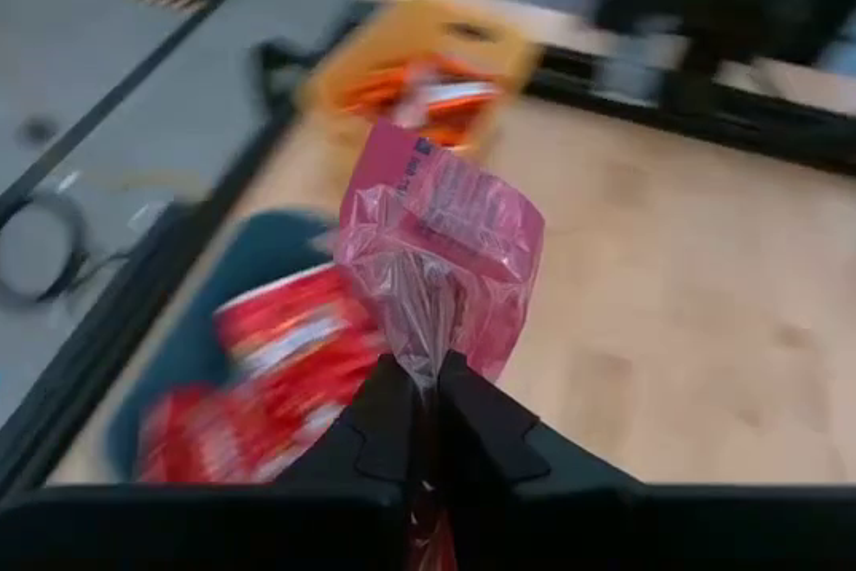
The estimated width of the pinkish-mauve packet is 4.3 centimeters.
